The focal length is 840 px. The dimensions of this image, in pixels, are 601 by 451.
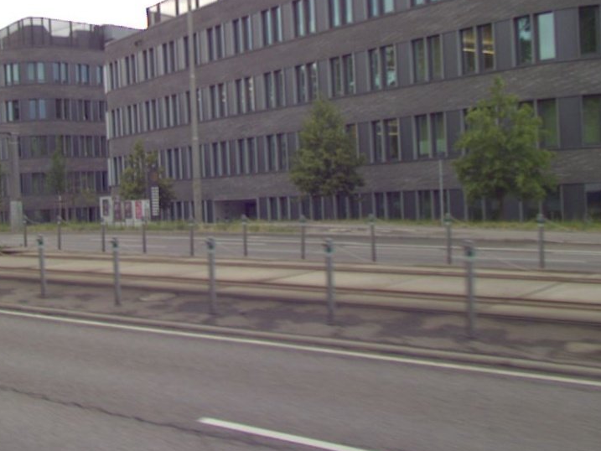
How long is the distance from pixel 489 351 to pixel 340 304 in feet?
10.6

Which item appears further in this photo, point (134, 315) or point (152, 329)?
point (134, 315)

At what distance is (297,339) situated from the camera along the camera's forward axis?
937cm

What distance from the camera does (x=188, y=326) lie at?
1038cm

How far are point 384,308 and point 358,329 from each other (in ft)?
4.70

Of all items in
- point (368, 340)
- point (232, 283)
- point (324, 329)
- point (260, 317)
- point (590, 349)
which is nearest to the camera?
point (590, 349)

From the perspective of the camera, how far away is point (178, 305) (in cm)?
1173

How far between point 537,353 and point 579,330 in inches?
36.0

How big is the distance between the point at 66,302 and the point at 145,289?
1.62 m

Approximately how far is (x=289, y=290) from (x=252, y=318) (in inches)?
115

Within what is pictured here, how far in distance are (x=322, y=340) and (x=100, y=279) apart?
7.61 metres

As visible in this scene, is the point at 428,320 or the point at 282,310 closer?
the point at 428,320

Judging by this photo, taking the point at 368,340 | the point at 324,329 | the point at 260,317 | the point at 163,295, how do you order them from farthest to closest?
the point at 163,295
the point at 260,317
the point at 324,329
the point at 368,340

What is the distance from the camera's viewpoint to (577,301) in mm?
11452

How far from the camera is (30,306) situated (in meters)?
12.2

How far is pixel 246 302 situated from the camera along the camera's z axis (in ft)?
38.5

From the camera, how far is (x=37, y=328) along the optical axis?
1066 cm

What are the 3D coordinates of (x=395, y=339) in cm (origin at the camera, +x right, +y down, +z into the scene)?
(95, 117, 914)

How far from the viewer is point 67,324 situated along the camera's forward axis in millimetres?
10972

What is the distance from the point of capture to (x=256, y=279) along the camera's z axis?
14.9 metres

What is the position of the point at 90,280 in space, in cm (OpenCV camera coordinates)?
(-406, 104, 1574)

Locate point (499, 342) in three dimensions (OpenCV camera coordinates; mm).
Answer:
(1911, 1114, 8715)

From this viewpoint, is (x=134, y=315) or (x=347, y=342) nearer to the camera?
(x=347, y=342)
